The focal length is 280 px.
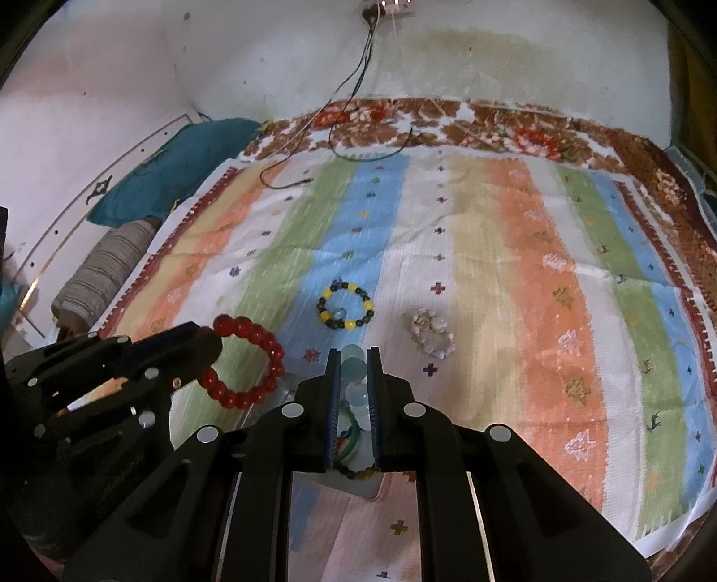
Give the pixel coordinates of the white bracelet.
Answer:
[431, 334]

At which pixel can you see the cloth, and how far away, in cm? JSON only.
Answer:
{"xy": [516, 269], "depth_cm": 34.9}

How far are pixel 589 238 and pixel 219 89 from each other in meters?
1.38

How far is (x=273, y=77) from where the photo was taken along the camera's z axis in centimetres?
78.8

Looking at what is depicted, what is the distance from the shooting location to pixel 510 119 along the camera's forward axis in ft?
2.05

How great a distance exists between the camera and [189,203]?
2.235 feet

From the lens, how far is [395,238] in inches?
17.06

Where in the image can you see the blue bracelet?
[353, 381]

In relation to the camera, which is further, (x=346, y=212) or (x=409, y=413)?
(x=346, y=212)

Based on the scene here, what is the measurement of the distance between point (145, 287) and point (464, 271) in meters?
0.63

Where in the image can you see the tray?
(359, 493)

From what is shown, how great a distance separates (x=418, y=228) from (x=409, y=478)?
36.6cm

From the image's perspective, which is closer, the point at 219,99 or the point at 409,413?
the point at 409,413

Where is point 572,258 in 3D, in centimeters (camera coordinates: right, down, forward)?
(34.9, -5.6, 34.6)

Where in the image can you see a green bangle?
[354,441]

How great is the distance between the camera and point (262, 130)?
0.89 m

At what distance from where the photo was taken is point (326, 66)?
2.393 feet

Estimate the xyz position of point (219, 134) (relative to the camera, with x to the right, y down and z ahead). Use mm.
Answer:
(-504, -575, 789)

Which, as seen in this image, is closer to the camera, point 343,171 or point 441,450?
point 441,450

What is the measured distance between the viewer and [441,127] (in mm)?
683

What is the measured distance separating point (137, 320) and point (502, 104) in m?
1.16

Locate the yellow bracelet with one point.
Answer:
[345, 305]

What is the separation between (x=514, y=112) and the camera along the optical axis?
0.64m
